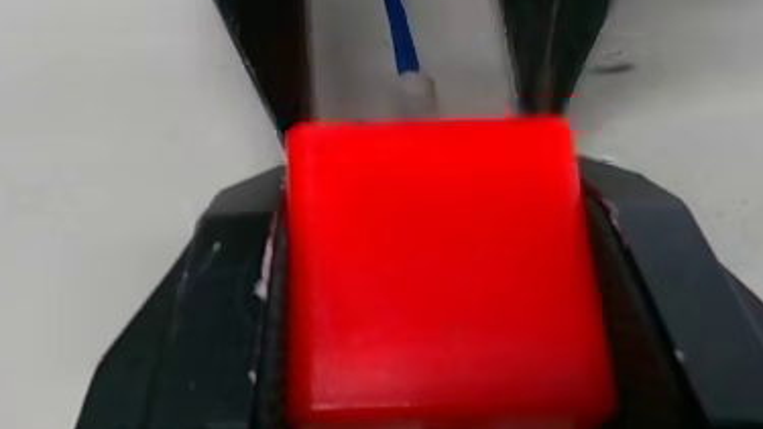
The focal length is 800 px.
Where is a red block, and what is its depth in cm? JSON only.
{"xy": [444, 297], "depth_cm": 7.2}
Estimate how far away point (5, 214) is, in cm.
10.7
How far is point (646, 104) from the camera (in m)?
0.107
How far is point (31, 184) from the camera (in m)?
0.109
